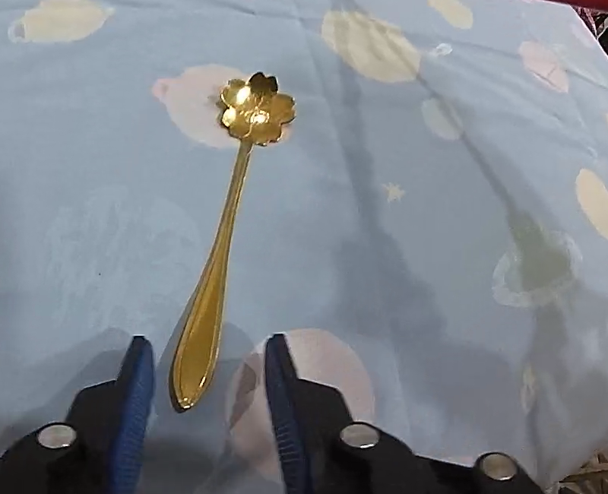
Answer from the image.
<question>Of the point at (x=169, y=282) and the point at (x=449, y=489), which has the smaller depth?</question>
<answer>The point at (x=449, y=489).</answer>
<question>In three-dimensional space, how far apart are the point at (x=311, y=17) and the point at (x=169, y=282)?</question>
<answer>15.1 cm.</answer>
<question>The point at (x=449, y=489) to the point at (x=306, y=361), how far?</question>
<answer>7.2 cm.</answer>
<question>Distance of the point at (x=469, y=69) from camera < 60 cm?</question>
<answer>Yes.</answer>
<question>What distance is the point at (x=311, y=17) from the camera at?</question>
<answer>21.1 cm.</answer>
<question>In terms of distance to the camera, which is greater: the point at (x=425, y=265) or the point at (x=306, y=361)?</question>
<answer>The point at (x=425, y=265).</answer>
